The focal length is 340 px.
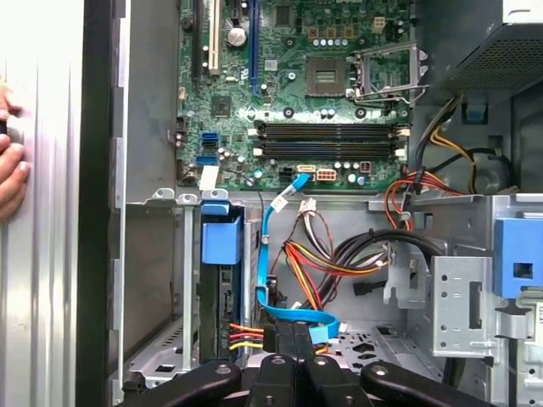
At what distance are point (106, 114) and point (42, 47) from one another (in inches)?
11.15

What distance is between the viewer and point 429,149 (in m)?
0.359

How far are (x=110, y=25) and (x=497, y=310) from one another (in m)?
0.296

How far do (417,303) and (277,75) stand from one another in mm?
269

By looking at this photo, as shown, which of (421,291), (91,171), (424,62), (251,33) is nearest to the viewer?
(91,171)

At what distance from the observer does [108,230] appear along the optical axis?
20.8 centimetres

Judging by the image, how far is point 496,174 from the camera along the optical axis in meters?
0.351

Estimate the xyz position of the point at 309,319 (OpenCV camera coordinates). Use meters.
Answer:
(0.027, 0.080, 0.241)

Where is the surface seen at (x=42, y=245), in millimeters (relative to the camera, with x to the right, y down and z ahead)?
(-270, 44, 392)

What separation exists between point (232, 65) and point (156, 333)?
0.936 ft

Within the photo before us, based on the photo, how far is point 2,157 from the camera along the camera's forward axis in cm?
37.4

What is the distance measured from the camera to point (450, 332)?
8.01 inches

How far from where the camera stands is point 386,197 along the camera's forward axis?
0.336 metres

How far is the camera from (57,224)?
1.285ft

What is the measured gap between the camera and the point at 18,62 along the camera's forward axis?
1.293 feet

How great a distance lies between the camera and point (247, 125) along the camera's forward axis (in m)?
0.362

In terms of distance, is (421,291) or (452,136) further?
(452,136)

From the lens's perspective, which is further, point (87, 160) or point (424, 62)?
point (424, 62)

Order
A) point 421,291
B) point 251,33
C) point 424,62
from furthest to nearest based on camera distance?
point 251,33
point 424,62
point 421,291

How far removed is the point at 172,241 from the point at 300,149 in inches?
6.82

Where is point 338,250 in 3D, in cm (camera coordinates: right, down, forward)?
(6.4, 4.1, 32.6)

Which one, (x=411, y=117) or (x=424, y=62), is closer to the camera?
(x=424, y=62)

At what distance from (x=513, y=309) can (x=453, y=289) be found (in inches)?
1.46
